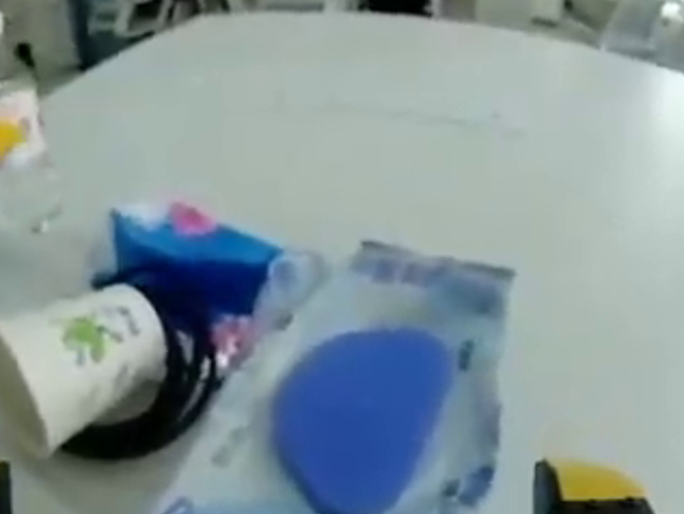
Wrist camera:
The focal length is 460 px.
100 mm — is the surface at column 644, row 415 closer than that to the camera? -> no
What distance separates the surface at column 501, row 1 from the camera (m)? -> It's 2.537 m away.
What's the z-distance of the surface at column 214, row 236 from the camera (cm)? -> It's about 29.6 cm away.
